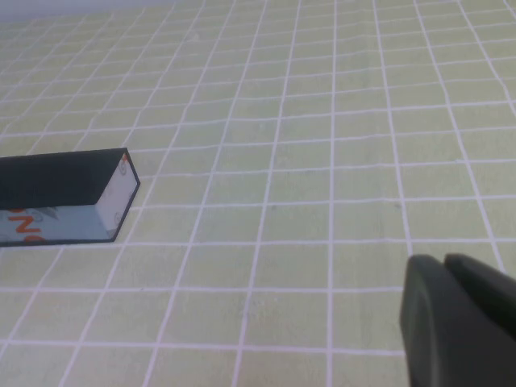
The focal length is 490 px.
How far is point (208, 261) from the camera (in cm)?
33.2
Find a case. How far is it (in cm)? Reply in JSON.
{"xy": [64, 197], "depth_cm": 34.9}
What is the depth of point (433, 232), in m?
0.32
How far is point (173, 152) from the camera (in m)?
0.44
